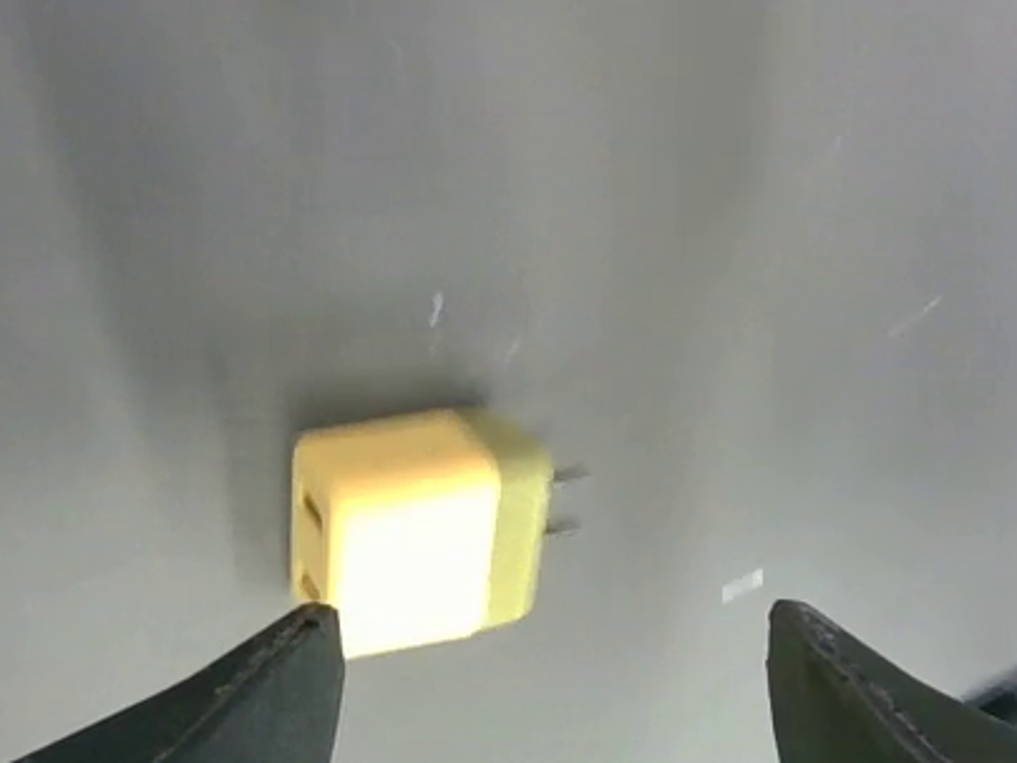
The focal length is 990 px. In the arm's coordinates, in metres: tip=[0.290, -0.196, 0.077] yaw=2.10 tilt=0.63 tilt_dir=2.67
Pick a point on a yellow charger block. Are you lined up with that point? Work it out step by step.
Yellow charger block: at (416, 509)
Spot straight below the gripper: (429, 499)
Error right in the image ≈ -0.002 m
Error up in the image ≈ -0.002 m
Image right, in the arm's axes = (cos(yaw), sin(yaw)) = (cos(2.10), sin(2.10)) = (-0.505, 0.863)
Image up, in the arm's axes = (-sin(yaw), cos(yaw)) = (-0.863, -0.505)
Move = error right × image right + error up × image up = -0.002 × (-0.505, 0.863) + (-0.002) × (-0.863, -0.505) = (0.003, -0.001) m
Goal = tip + move = (0.290, -0.196) + (0.003, -0.001) = (0.293, -0.197) m
Length of the move = √(0.003² + (-0.001)²) = 0.003 m
Lined up (within 0.02 m)? 0.003 < 0.02, so yes
